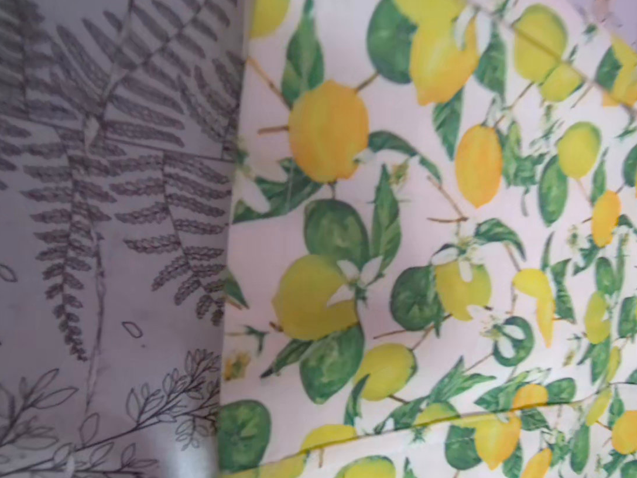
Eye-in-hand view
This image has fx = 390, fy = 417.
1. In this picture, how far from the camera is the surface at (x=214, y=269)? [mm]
109
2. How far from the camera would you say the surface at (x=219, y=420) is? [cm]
10.1
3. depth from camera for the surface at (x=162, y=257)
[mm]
104
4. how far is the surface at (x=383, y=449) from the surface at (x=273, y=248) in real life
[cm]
7.2
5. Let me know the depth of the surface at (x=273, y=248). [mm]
104
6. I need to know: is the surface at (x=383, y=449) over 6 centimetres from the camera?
yes
